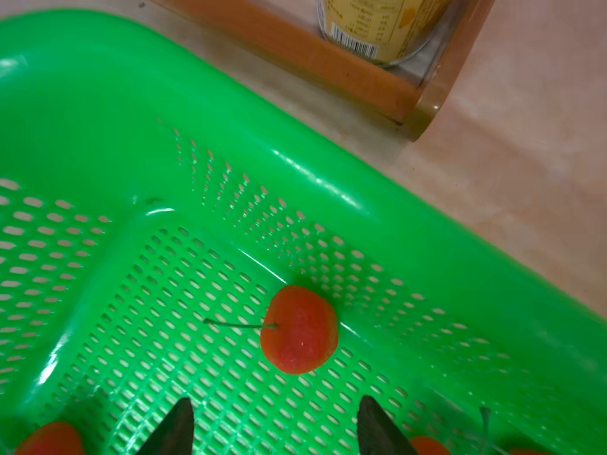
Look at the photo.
To face the green holey plastic basket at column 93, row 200 head-on, the arm should shift in its camera frame up.
On the wrist cam picture, the container at column 384, row 29 is away from where the fingers aim, vertically, by 0.117 meters up.
Measured against the claw, the green holey plastic basket lies left.
The side-to-side move that centers the gripper on the container at column 384, row 29 is 0.055 meters to the right.
The approach-axis offset between the TCP and the container at column 384, row 29 is 0.113 meters.
